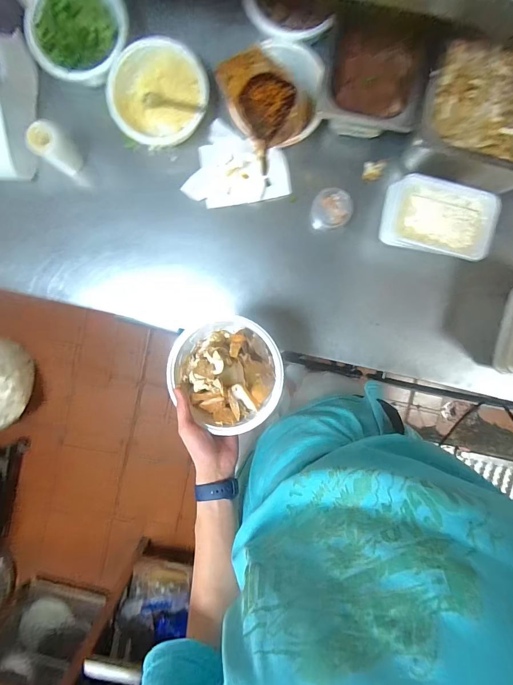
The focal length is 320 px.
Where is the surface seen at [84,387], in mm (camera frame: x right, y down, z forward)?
(-812, 215, 1530)

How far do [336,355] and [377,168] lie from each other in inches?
14.22

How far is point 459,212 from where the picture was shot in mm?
546

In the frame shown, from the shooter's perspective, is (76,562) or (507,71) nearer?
(507,71)

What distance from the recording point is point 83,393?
1533mm

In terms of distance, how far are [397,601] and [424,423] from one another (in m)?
1.405

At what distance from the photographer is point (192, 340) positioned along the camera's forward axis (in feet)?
1.643

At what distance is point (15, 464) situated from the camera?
1484 mm

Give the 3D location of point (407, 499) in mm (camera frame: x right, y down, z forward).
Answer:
(121, 126, 260)

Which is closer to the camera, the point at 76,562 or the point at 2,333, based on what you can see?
the point at 2,333

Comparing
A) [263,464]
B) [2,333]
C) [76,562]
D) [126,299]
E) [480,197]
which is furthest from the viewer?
[76,562]

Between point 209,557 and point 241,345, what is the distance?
27.8 cm

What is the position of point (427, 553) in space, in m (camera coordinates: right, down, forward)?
(0.113, 0.139, 0.214)

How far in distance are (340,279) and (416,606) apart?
0.552 metres

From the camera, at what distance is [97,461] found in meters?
1.622

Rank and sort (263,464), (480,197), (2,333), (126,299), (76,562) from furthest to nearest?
(76,562) → (2,333) → (126,299) → (480,197) → (263,464)

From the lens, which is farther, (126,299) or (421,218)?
(126,299)

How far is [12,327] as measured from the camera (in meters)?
1.352

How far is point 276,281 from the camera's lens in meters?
0.659

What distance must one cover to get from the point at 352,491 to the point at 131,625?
136.0cm

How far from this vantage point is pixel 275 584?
0.256 meters

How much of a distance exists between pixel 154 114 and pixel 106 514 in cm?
173.0

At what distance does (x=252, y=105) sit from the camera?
566 mm
